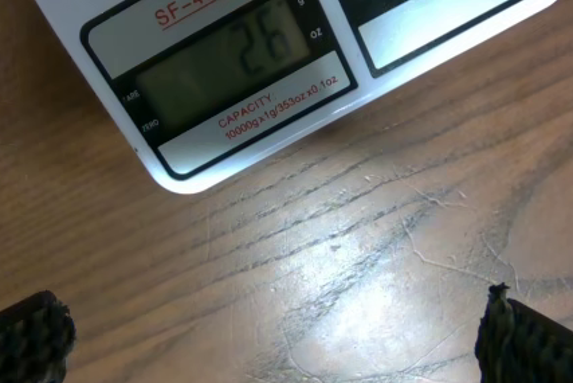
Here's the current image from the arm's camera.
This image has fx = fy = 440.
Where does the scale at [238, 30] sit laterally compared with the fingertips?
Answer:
1.1 centimetres left
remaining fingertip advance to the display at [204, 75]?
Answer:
6.4 centimetres
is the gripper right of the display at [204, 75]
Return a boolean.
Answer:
True
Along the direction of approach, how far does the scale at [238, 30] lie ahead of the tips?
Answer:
6.6 centimetres
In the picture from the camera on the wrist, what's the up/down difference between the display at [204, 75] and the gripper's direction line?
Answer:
3.9 centimetres up
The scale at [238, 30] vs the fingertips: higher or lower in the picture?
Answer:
Higher
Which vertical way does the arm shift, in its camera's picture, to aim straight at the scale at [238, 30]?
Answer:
Up
